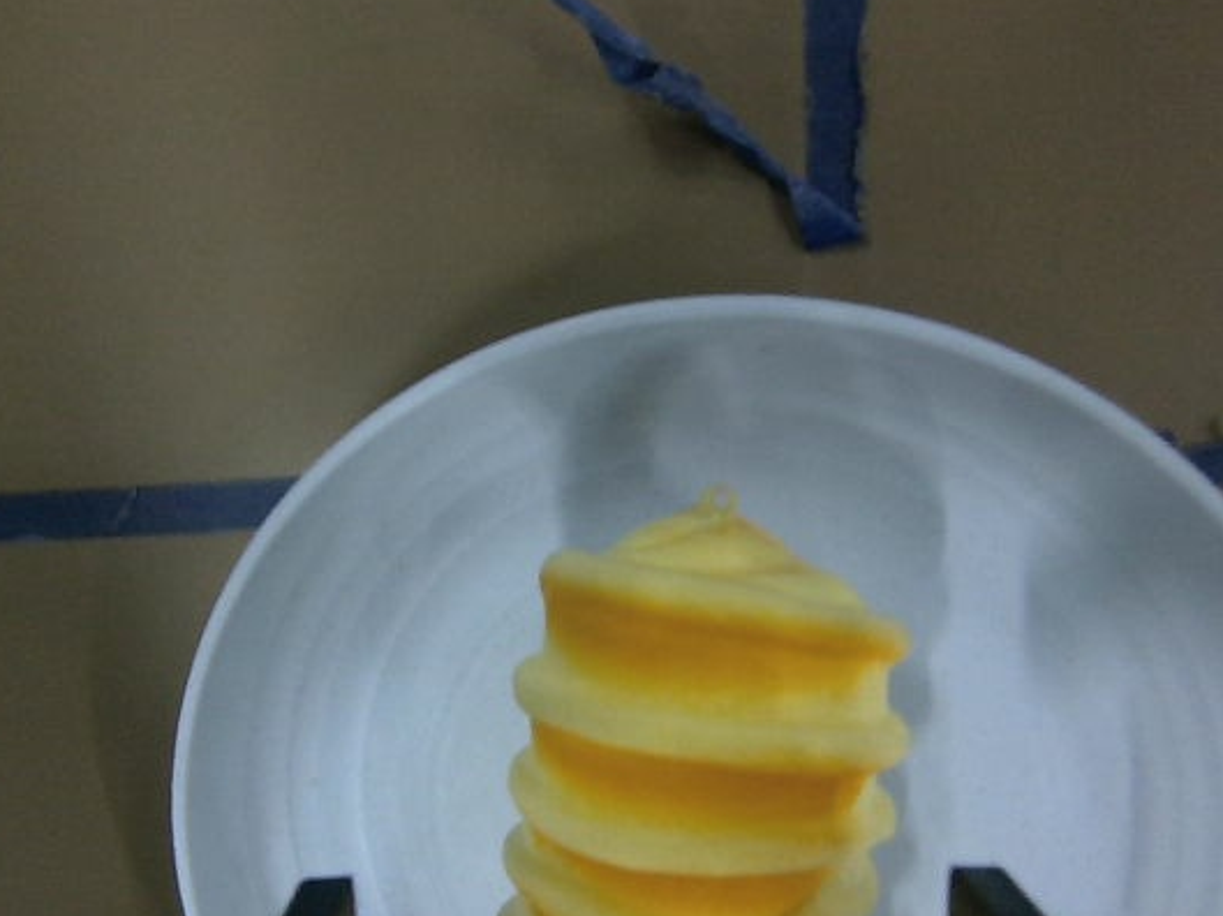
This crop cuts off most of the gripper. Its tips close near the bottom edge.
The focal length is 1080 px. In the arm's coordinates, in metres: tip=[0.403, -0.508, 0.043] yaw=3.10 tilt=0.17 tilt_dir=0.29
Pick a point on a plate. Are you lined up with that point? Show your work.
Plate: pixel (1099, 690)
Spot straight below the gripper: (645, 905)
Offset right in the image: about 0.075 m
Offset up in the image: about 0.020 m
Image right, in the arm's axes = (cos(yaw), sin(yaw)) = (cos(3.10), sin(3.10)) = (-0.999, 0.042)
Image up, in the arm's axes = (-sin(yaw), cos(yaw)) = (-0.042, -0.999)
Move = offset right * image right + offset up * image up = 0.075 * (-0.999, 0.042) + 0.020 * (-0.042, -0.999) = (-0.076, -0.017) m
Goal = tip + move = (0.403, -0.508) + (-0.076, -0.017) = (0.327, -0.525) m
Length of the move = sqrt((-0.076)^2 + (-0.017)^2) = 0.078 m
Lined up (within 0.02 m)? 0.078 >= 0.02, so no
